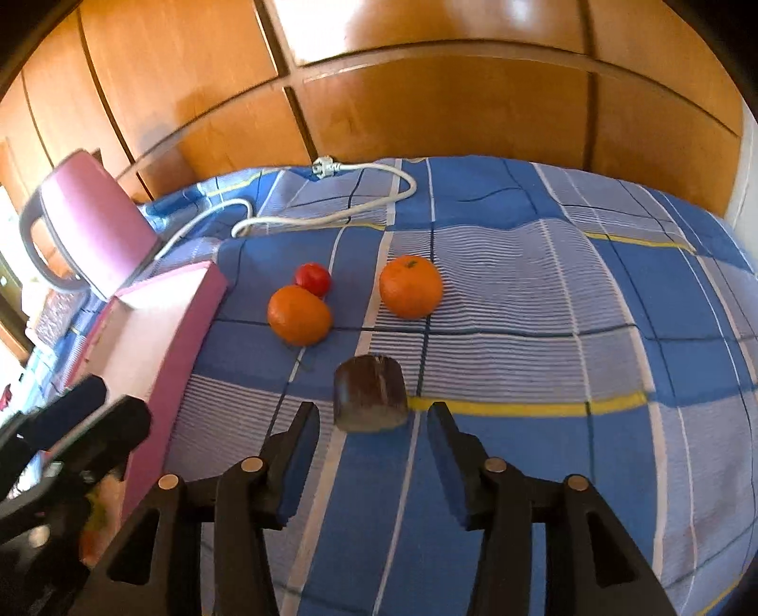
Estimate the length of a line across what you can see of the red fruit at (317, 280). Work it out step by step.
Physical size ≈ 2.6 cm
Endpoints: (297, 268), (330, 287)
Apparent size = sqrt((330 - 297)^2 + (287 - 268)^2) = 38 px
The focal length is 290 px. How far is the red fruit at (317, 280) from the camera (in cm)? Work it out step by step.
Distance from the camera = focal length * physical size / apparent size = 290 * 2.6 / 38 = 19.8 cm
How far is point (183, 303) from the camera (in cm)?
23.3
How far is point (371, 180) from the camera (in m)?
0.28
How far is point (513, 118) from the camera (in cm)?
25.3
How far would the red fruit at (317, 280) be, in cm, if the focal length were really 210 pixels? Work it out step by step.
Distance from the camera = focal length * physical size / apparent size = 210 * 2.6 / 38 = 14.4 cm
